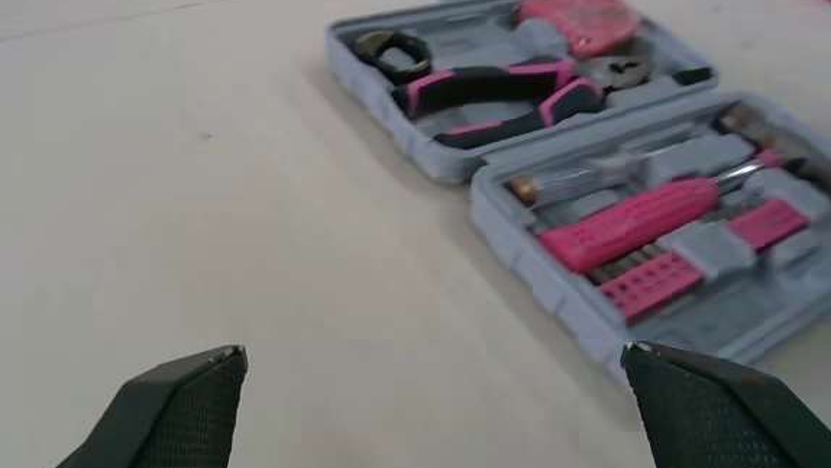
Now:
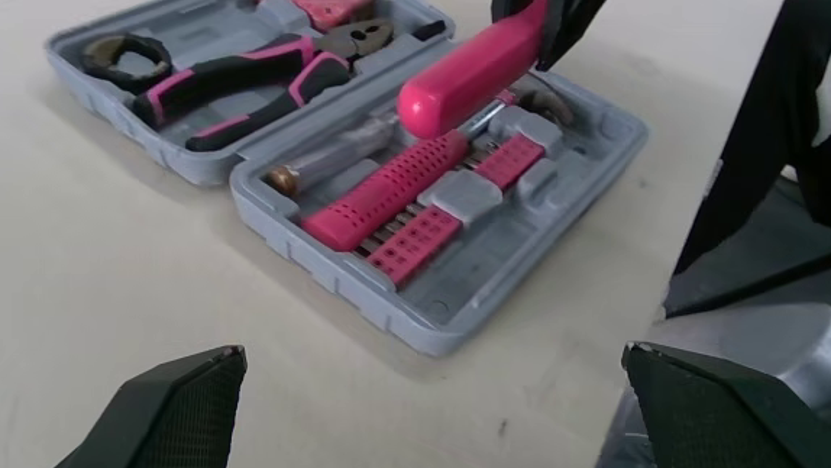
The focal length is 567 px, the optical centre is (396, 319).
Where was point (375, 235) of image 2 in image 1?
[607, 267]
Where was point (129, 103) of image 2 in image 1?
[390, 91]
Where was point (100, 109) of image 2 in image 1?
[359, 93]
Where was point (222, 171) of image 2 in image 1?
[464, 170]
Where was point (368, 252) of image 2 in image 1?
[599, 282]
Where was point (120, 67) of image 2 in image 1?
[385, 59]
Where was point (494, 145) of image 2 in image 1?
[748, 205]
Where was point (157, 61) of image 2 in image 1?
[418, 60]
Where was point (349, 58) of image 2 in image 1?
[605, 89]
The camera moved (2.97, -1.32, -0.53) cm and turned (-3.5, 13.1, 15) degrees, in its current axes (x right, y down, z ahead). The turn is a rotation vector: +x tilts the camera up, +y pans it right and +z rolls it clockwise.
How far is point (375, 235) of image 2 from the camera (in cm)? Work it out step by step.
Match in image 1: (607, 267)
Lens distortion: small
Without the rotation = (607, 267) rotated by (3.5, -13.1, -15) degrees = (448, 201)
Shift in x = 448 - 375 = 73 px
Pixels from centre = 448 - 396 = 52 px
Depth = (focal length * move right - pixels from centre * move ahead) / shift = (567 * 2.97 - 52 * (-0.53)) / 73 = (1683.99 - (-27.56)) / 73 = 1711.55 / 73 = 23.4 cm
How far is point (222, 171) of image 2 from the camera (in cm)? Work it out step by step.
Match in image 1: (464, 170)
Lens distortion: small
Without the rotation = (464, 170) rotated by (3.5, -13.1, -15) degrees = (289, 136)
Shift in x = 289 - 222 = 67 px
Pixels from centre = 289 - 396 = -107 px
Depth = (focal length * move right - pixels from centre * move ahead) / shift = (567 * 2.97 - (-107) * (-0.53)) / 67 = (1683.99 - 56.71) / 67 = 1627.28 / 67 = 24.3 cm
